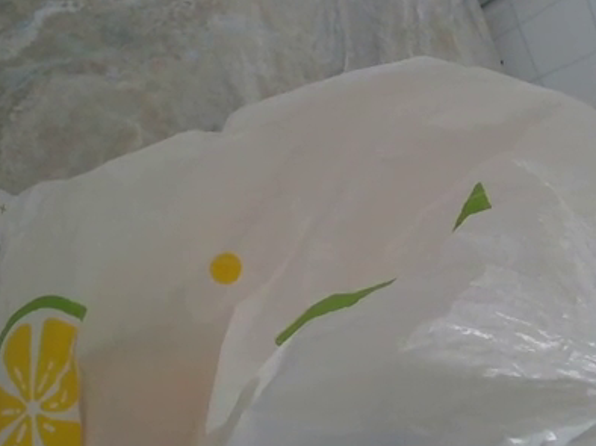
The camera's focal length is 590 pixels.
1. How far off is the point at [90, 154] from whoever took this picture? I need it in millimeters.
Roughly 314 mm.
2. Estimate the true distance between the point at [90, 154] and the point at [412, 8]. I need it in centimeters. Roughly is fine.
Roughly 45 cm.
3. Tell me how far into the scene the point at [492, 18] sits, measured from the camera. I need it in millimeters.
Roughly 857 mm.
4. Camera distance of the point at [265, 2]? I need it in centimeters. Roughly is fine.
Roughly 46 cm.
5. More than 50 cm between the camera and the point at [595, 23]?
Yes.
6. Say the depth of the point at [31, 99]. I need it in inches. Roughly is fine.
Roughly 12 in.
